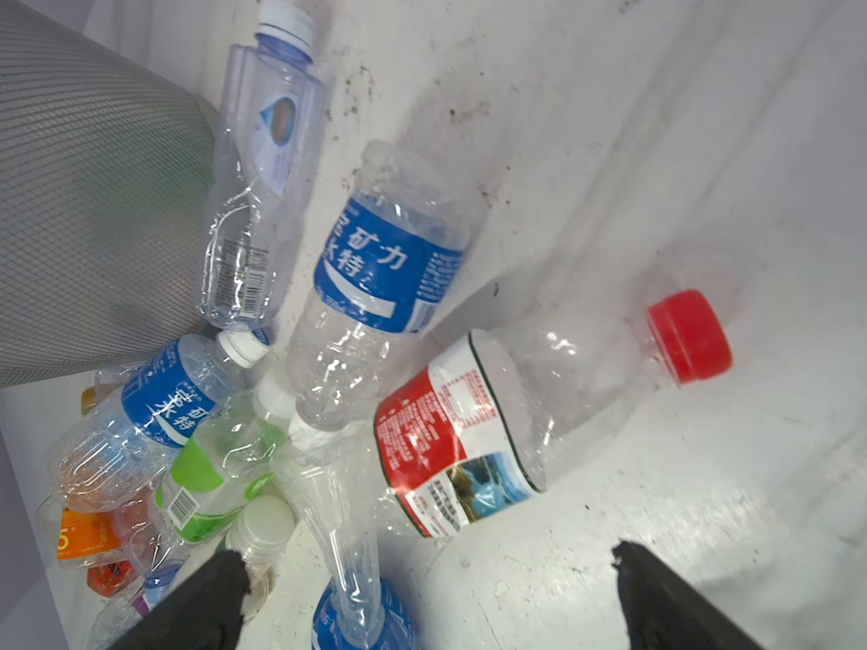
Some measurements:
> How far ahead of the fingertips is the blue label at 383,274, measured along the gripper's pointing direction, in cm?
11.0 centimetres
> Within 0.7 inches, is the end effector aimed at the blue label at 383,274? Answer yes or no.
No
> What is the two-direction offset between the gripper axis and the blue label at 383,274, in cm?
1.7 centimetres to the left, 3.2 centimetres up
